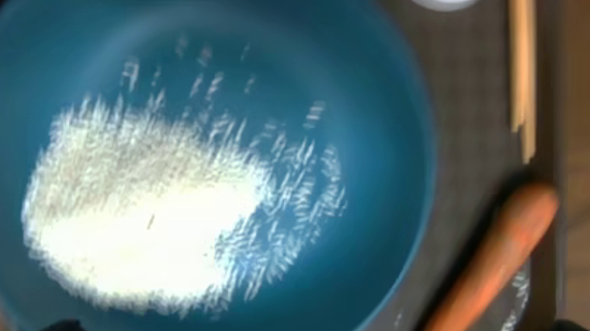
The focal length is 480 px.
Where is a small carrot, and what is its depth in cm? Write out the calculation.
Pixel: (525, 215)
Edge pixels: (462, 274), (494, 295)
Span in the image = sqrt((494 - 462)^2 + (295 - 274)^2) = 38 px
Actual span: about 2.0 cm
Distance from the camera = focal length * actual span / span in the image = 480 * 2.0 / 38 = 25.3 cm
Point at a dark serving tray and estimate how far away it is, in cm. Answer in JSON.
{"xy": [458, 38], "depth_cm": 27.3}
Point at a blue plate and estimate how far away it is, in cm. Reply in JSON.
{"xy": [202, 5], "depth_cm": 23.2}
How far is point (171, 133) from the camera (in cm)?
24.0
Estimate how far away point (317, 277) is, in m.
0.25
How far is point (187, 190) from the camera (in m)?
0.24
